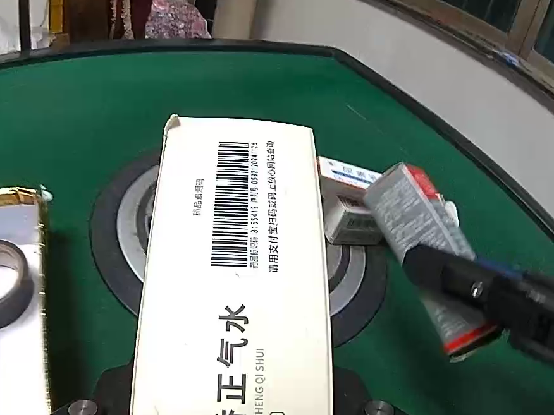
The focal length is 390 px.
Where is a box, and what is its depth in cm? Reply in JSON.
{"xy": [231, 401], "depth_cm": 7.6}
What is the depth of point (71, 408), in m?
0.08
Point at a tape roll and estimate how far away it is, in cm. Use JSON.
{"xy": [6, 310], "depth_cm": 19.1}
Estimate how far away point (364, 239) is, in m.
0.30
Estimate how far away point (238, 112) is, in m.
0.43
